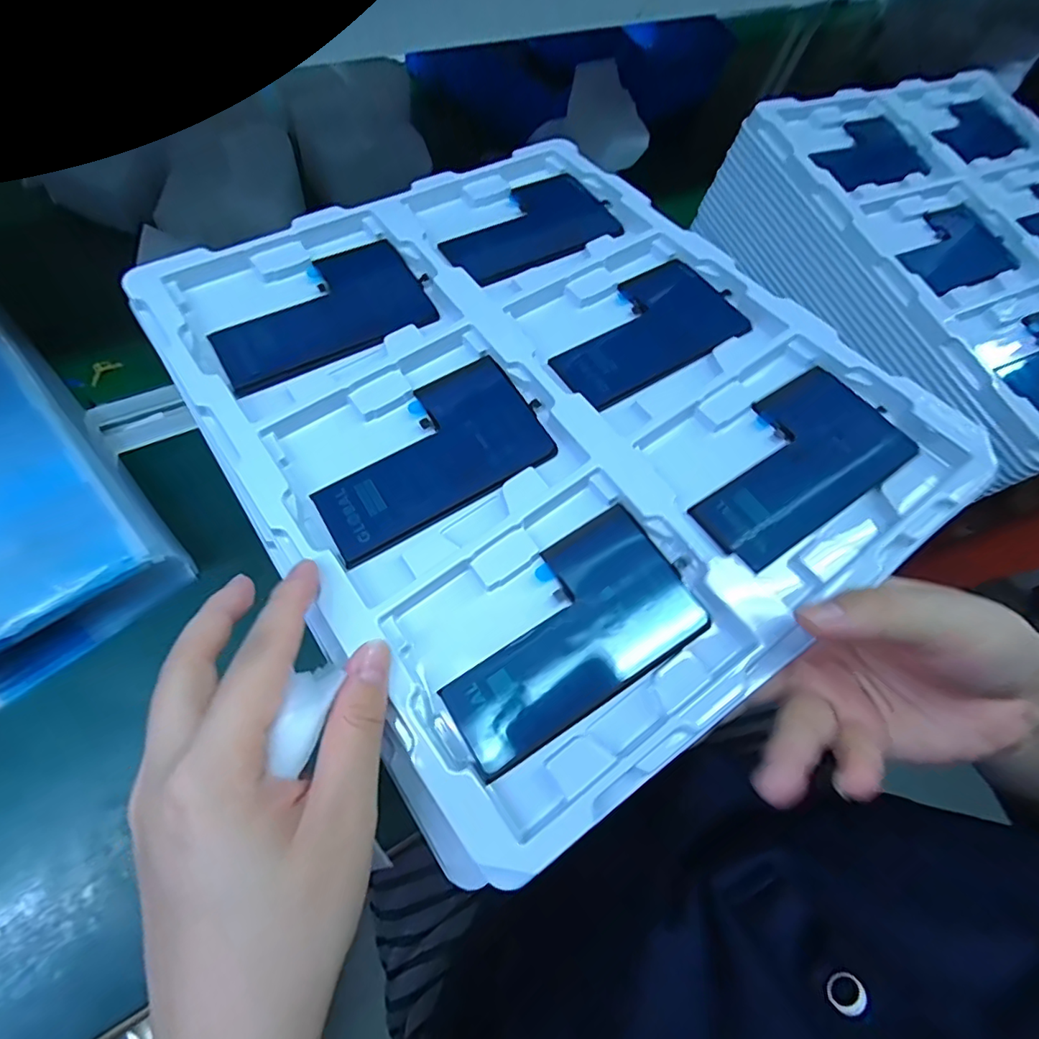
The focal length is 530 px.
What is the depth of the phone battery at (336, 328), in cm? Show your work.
Opposite edges: (216, 356), (416, 278)
Real size ≈ 11.2 cm
Apparent size = √((416 - 216)² + (356 - 278)²) = 215 px
Depth = focal length × real size / apparent size = 530 × 11.2 / 215 = 27.6 cm
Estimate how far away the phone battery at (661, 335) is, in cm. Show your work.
Opposite edges: (564, 383), (724, 293)
Real size ≈ 9.9 cm
Apparent size = √((724 - 564)² + (383 - 293)²) = 184 px
Depth = focal length × real size / apparent size = 530 × 9.9 / 184 = 28.5 cm
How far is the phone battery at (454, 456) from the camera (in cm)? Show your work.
Opposite edges: (320, 515), (525, 400)
Real size ≈ 11.0 cm
Apparent size = √((525 - 320)² + (515 - 400)²) = 235 px
Depth = focal length × real size / apparent size = 530 × 11.0 / 235 = 24.8 cm
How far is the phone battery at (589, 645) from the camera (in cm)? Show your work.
Opposite edges: (451, 717), (667, 560)
Real size ≈ 11.1 cm
Apparent size = √((667 - 451)² + (717 - 560)²) = 267 px
Depth = focal length × real size / apparent size = 530 × 11.1 / 267 = 22.0 cm
